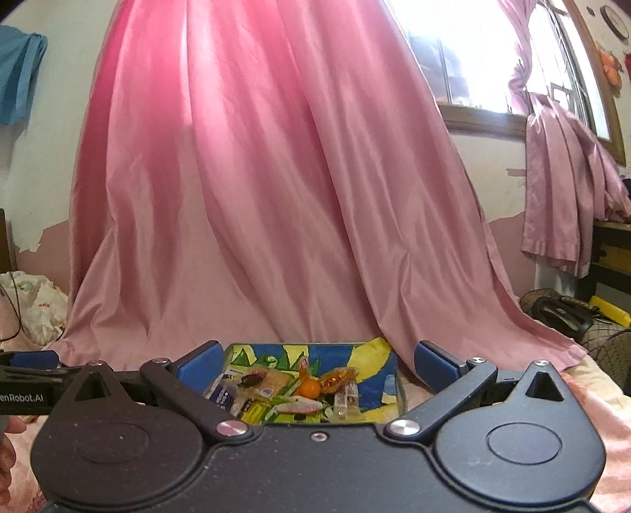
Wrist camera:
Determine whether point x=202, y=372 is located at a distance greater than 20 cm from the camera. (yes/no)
No
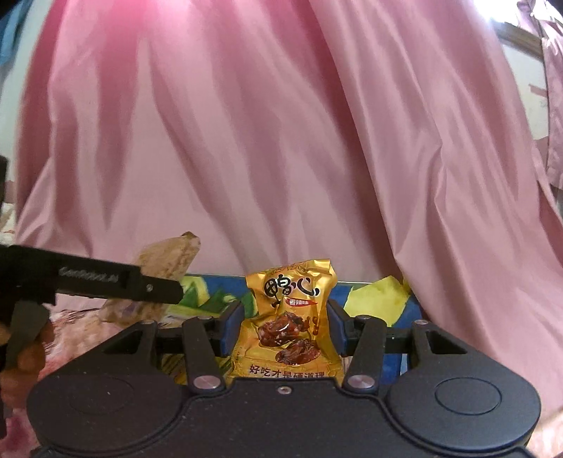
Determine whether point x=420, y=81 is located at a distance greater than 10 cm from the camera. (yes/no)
Yes
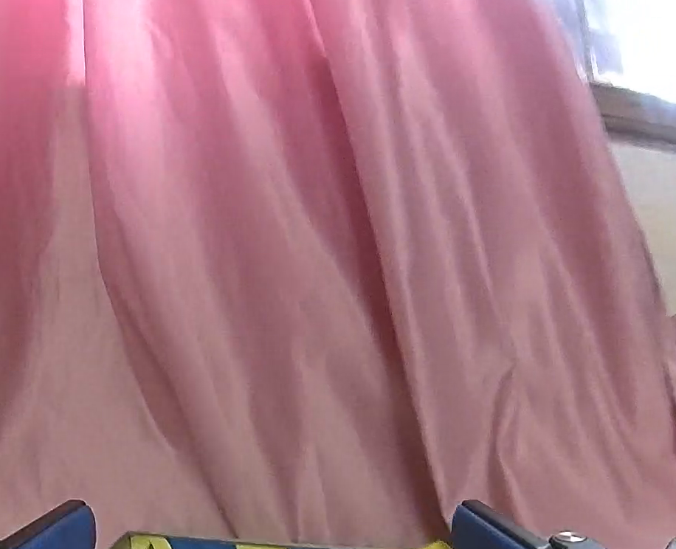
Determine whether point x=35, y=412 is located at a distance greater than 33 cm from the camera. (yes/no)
Yes
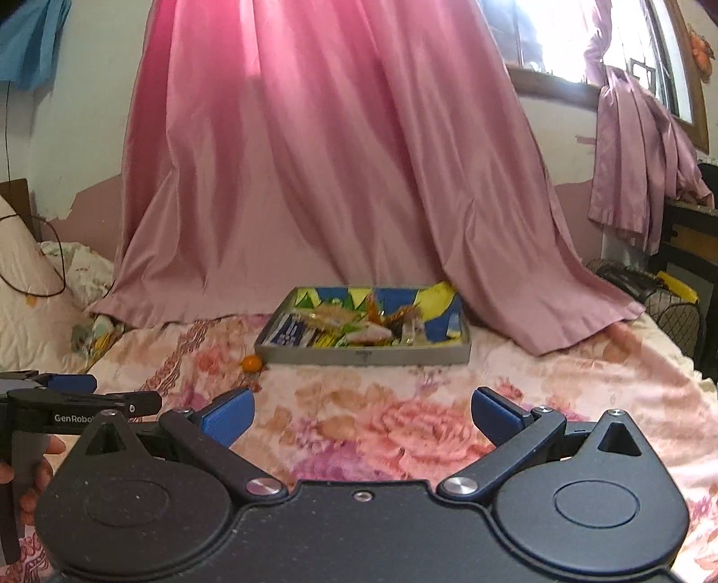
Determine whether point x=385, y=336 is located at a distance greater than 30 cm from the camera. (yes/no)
Yes
